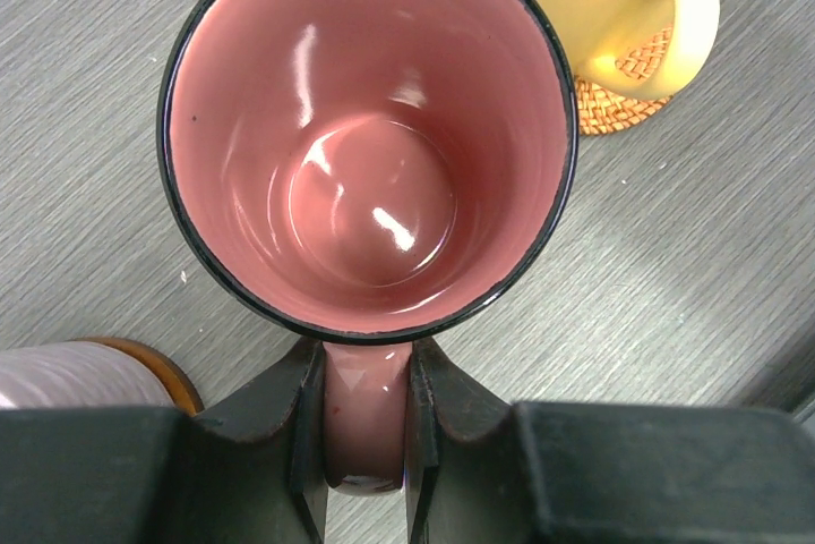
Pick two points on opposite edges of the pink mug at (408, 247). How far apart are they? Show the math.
Actual span ~ 7.0 cm
Opposite edges: (191, 247), (541, 247)
Apparent span = 541 - 191 = 350 px
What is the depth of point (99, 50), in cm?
26.4
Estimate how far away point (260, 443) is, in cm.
5.7
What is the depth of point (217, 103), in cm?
11.4
